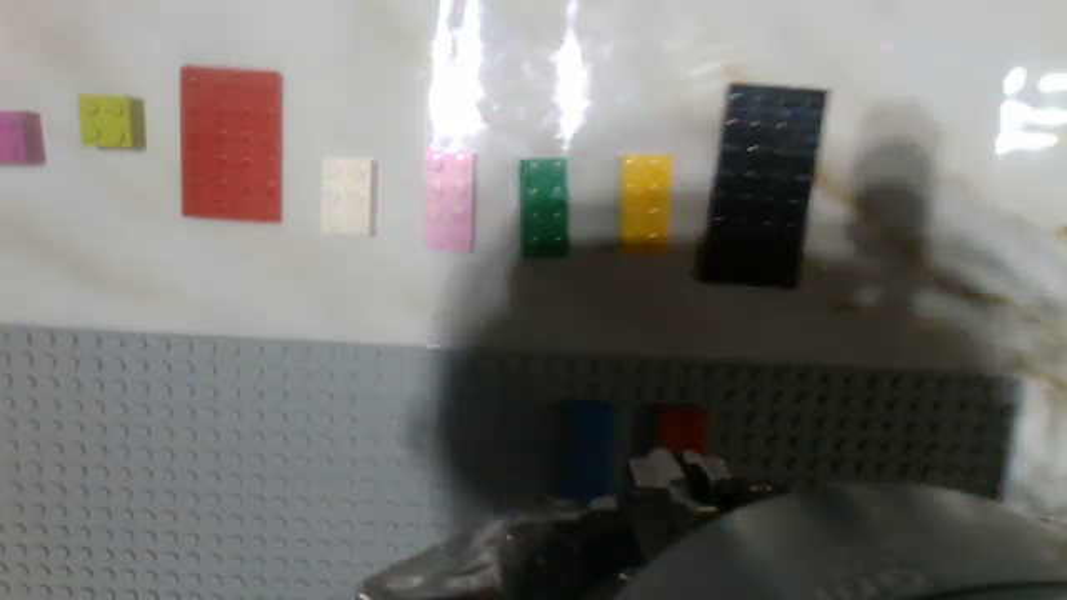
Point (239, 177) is 0.0 cm above the tabletop.
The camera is 29.1 cm above the tabletop.
